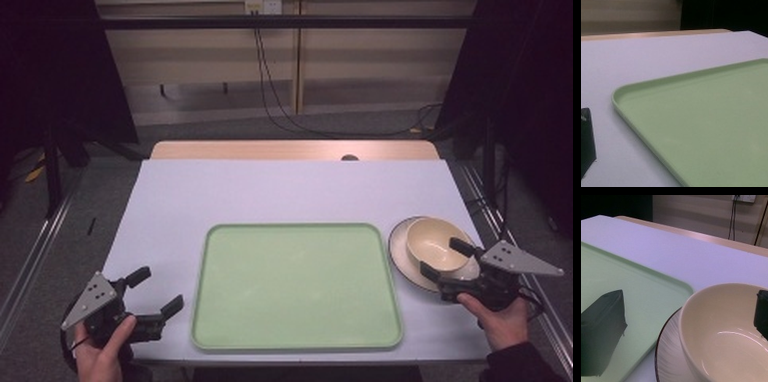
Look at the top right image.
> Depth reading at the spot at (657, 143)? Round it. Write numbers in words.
Twenty-two centimetres.
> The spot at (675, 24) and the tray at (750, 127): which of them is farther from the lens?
The spot at (675, 24).
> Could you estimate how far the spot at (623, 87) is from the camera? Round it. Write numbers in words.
Twenty-nine centimetres.
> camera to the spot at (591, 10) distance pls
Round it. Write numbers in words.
One hundred fifty-one centimetres.
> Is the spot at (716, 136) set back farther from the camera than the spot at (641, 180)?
Yes.
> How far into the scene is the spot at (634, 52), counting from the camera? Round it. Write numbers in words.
Forty-three centimetres.
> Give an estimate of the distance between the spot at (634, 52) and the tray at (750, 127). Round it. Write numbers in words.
Twenty-seven centimetres.
